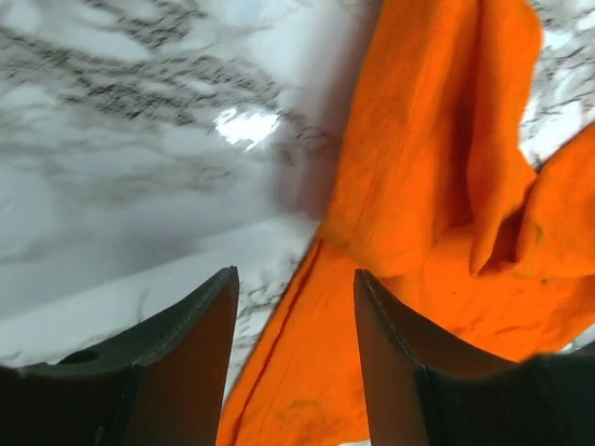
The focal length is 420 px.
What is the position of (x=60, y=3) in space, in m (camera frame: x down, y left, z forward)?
(-0.056, 0.061, 0.109)

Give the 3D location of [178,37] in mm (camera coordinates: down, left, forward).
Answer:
(-55, 35, 125)

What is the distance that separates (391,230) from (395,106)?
4.7 centimetres

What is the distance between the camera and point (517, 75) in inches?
5.56

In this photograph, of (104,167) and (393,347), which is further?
(104,167)

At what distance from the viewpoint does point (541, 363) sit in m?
0.033

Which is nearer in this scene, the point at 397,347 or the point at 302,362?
the point at 397,347

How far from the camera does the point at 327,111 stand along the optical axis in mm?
160

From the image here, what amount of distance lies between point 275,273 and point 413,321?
10.2cm

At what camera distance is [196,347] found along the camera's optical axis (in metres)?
0.090

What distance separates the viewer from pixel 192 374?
3.46 inches

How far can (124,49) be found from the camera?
0.120 metres

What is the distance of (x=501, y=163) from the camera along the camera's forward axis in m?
0.150

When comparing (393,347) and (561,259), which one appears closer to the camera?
(393,347)

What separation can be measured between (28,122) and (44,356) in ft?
0.281

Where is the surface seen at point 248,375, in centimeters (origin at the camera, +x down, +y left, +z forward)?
(7.4, 2.4, 20.6)

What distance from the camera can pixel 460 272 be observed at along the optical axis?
244 mm

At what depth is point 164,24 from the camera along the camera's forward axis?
12.2 cm

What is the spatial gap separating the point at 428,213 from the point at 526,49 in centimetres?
6.8

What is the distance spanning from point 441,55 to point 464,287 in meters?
0.166

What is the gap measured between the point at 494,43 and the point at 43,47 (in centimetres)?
13.3

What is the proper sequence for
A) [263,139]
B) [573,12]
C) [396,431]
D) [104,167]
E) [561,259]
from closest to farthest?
[396,431] < [104,167] < [263,139] < [573,12] < [561,259]

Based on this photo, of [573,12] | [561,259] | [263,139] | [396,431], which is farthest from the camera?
[561,259]
